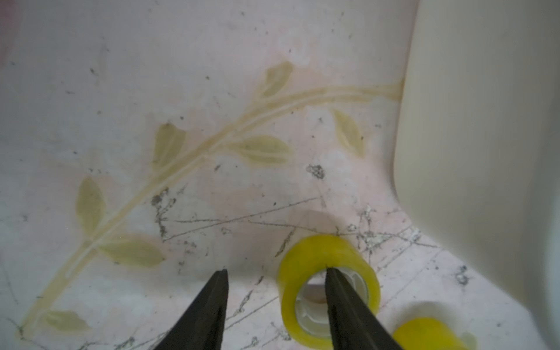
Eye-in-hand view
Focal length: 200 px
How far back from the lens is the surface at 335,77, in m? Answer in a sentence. From where the picture was taken, the surface at 335,77 is about 0.09m away.
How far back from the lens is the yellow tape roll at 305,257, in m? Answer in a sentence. From where the picture was taken, the yellow tape roll at 305,257 is about 0.10m away.
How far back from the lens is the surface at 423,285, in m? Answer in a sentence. From where the picture was taken, the surface at 423,285 is about 0.12m away.
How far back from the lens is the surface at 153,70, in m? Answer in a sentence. From where the picture was taken, the surface at 153,70 is about 0.08m away.
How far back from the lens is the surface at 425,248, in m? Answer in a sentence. From where the picture was taken, the surface at 425,248 is about 0.11m away.
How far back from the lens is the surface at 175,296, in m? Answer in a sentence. From where the picture was taken, the surface at 175,296 is about 0.10m away.
